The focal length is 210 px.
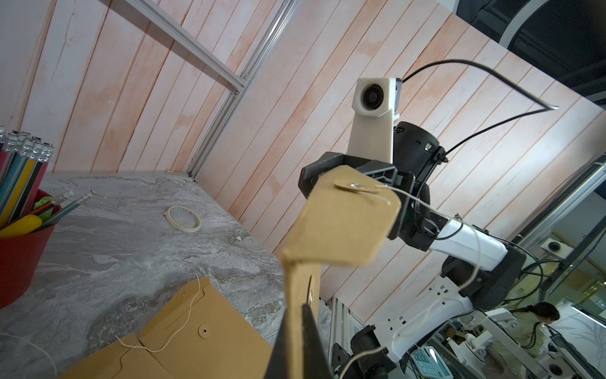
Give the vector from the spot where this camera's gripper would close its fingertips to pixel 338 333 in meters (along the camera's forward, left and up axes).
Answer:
(0.540, -0.122, -0.339)

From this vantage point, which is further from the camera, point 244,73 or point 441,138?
point 244,73

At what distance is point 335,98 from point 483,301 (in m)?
0.64

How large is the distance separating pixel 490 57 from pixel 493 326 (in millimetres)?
752

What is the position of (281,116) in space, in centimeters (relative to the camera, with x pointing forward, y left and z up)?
(77.9, 6.1, 26.6)

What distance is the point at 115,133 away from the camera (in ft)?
1.73

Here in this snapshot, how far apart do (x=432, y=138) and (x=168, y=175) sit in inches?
29.12

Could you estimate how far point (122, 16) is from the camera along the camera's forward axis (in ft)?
1.34

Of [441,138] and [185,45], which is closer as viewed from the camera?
[185,45]

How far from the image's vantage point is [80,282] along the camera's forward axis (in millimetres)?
325

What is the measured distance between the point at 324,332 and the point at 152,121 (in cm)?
73.4

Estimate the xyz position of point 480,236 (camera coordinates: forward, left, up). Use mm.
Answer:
(367, -318, -68)

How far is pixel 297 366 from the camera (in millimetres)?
64

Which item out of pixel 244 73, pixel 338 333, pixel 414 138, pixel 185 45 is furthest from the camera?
pixel 244 73

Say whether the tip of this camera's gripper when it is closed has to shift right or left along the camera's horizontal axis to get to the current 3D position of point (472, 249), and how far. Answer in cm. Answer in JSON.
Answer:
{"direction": "right", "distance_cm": 29.7}

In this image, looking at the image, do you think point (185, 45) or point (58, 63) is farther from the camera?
point (185, 45)

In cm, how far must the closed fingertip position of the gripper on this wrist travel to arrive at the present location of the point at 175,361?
34.8

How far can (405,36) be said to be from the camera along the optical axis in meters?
0.67

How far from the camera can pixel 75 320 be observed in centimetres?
28.9

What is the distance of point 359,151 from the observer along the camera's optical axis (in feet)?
0.71

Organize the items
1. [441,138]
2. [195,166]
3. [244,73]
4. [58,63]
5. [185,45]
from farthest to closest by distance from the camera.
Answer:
[195,166], [244,73], [441,138], [185,45], [58,63]

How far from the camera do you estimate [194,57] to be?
58.3 cm

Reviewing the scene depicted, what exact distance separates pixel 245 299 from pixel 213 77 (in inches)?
24.51

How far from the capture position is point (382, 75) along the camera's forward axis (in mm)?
701

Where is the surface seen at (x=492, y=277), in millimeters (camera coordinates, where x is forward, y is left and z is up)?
(389, -358, -143)

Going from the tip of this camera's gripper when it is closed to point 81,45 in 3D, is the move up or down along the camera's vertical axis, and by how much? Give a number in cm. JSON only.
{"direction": "up", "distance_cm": 30.4}

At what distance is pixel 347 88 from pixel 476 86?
0.39 m
